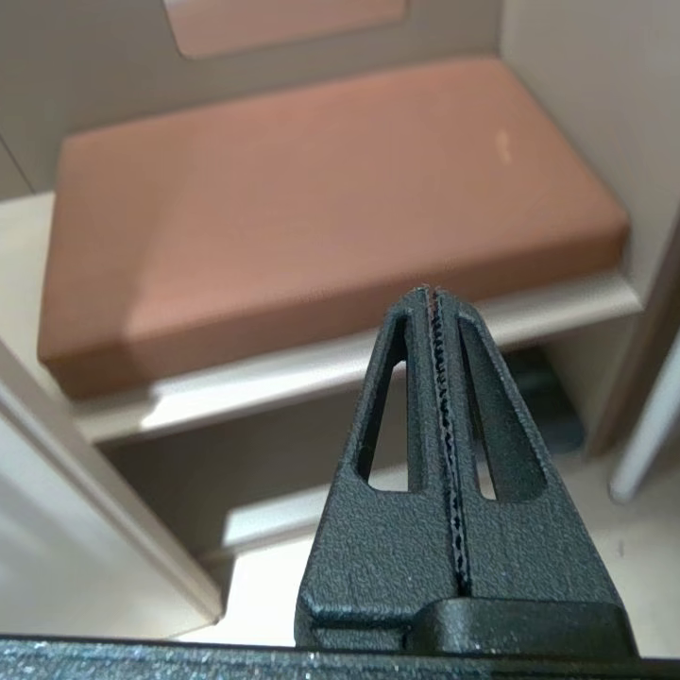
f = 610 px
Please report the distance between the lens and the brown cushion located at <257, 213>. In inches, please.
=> 29.7 in
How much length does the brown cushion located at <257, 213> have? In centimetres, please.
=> 67.6 cm
